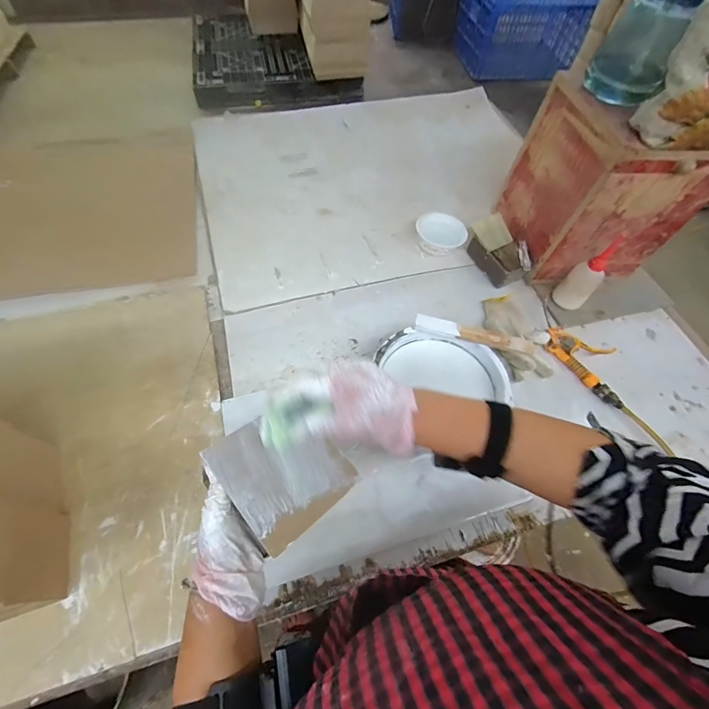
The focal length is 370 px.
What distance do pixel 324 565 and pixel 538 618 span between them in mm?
372

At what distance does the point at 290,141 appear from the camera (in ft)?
3.44

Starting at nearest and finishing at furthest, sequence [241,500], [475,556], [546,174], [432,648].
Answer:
[432,648] < [241,500] < [546,174] < [475,556]

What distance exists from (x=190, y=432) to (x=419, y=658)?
1.667ft

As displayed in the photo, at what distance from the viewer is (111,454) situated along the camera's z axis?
0.59 metres

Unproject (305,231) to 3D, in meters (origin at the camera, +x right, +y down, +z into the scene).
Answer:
(-0.114, -0.285, 0.855)

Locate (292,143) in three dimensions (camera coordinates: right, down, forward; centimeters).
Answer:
(-17.5, -59.8, 104.5)

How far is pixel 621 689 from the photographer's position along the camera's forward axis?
0.581 ft

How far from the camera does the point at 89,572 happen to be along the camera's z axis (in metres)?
0.52

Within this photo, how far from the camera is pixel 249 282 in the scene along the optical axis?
77.2cm

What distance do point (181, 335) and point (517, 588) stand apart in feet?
2.17

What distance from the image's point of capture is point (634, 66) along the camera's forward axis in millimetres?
616

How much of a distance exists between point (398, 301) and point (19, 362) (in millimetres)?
686

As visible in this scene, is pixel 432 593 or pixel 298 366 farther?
pixel 298 366

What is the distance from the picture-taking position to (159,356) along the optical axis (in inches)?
26.63

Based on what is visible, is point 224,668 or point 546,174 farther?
point 546,174

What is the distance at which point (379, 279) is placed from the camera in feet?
2.58

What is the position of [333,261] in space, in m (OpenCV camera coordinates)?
(-0.046, -0.205, 0.812)

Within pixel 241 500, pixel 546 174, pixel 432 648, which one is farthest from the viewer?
pixel 546 174

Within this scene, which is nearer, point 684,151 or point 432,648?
point 432,648

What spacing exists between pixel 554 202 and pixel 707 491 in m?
0.62

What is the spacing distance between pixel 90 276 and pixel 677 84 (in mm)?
1104

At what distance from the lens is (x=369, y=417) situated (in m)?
0.33
